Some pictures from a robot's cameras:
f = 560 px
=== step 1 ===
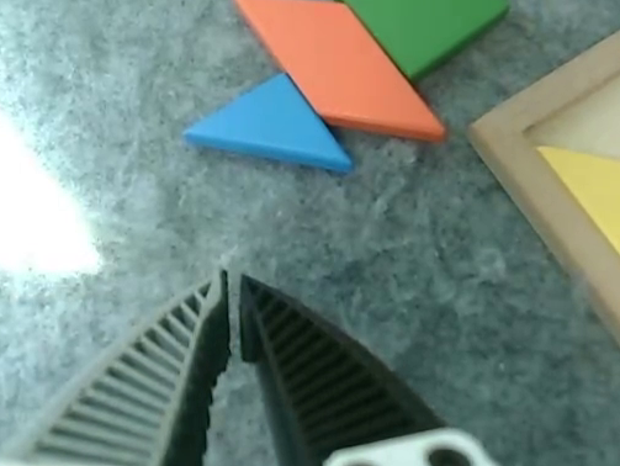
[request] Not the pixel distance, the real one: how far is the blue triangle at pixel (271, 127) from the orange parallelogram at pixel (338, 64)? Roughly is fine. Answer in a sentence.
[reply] I get 1 in.
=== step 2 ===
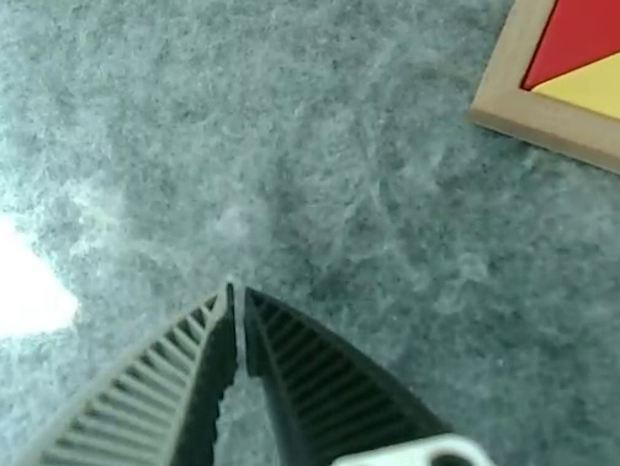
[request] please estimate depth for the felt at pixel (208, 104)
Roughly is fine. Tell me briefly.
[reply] Roughly 6 in from the viewpoint.
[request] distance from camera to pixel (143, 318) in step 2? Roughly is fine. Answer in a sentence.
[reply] I'd say 6 in.
